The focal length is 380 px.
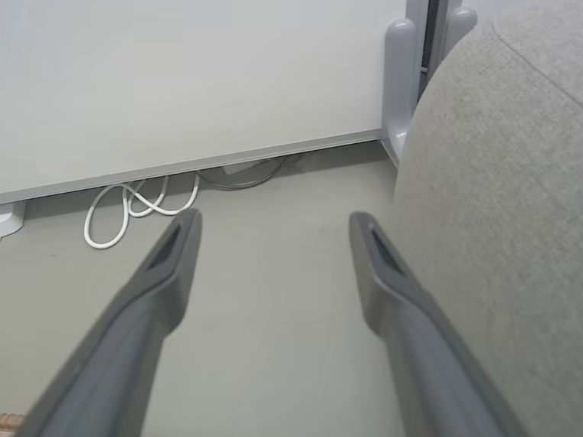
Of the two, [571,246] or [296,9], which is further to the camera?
[296,9]

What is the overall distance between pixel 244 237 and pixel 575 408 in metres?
0.477

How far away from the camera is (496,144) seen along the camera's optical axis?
0.183m

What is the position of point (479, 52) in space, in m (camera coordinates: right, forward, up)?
(0.113, 0.222, 0.100)

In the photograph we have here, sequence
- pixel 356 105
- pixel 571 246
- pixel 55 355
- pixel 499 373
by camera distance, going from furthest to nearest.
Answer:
pixel 356 105 → pixel 55 355 → pixel 499 373 → pixel 571 246

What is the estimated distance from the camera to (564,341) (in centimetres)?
13.8

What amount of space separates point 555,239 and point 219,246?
47.3 centimetres

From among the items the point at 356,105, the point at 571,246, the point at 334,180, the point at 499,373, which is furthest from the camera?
the point at 334,180

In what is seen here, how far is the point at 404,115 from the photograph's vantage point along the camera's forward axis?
56.4 centimetres

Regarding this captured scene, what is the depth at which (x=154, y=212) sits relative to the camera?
636mm

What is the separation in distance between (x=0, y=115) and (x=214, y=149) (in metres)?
0.300

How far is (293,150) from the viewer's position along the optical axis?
1.967 ft

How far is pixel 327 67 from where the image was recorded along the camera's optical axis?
507mm

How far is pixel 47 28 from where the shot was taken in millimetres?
426

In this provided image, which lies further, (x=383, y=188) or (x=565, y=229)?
(x=383, y=188)

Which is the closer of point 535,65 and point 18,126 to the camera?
point 535,65

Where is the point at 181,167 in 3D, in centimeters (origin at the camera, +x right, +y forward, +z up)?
(-17.8, 59.5, 8.2)

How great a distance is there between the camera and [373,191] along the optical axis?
614 millimetres

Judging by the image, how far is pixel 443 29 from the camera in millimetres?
496

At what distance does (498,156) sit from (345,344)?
0.317 metres

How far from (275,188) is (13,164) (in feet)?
1.352

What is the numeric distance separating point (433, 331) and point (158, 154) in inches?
22.29

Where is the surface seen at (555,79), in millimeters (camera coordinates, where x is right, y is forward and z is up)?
(120, 168, 63)
